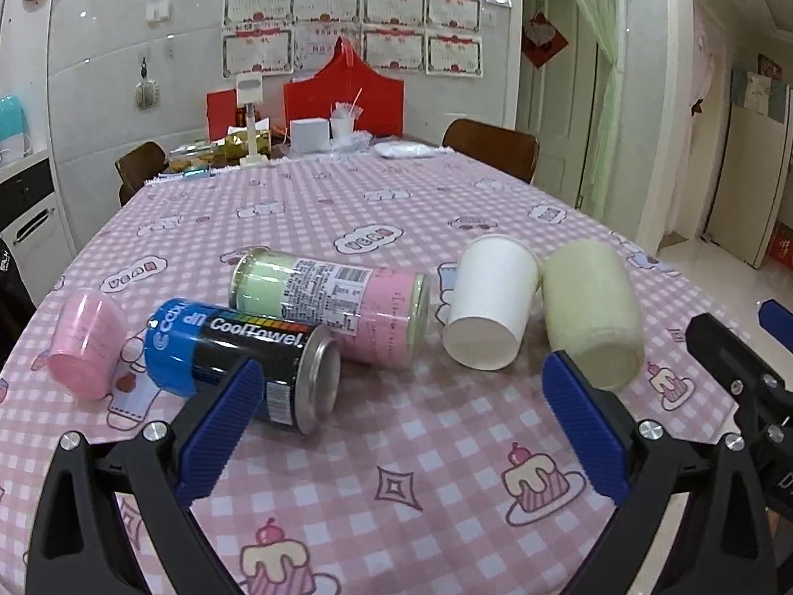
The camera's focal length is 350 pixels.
Q: How wide does the hand have to open to take the white paper cup located at (491,302), in centimetres?
A: 5.8
Q: How far away does the white paper cup located at (491,302) sit from the point where this was shot, in centimetres?
A: 22.2
Q: So how far away from us is the pale green cup located at (593,316) in this picture, in centimetres?
A: 19.2
Q: Tell me how far it is between the white paper cup located at (491,302) and the pale green cup located at (593,316). In centimetres, please.
A: 6.8
Q: how far away is the pink checked tablecloth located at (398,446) from the camera in this shot
In centimetres, please.
A: 18.2
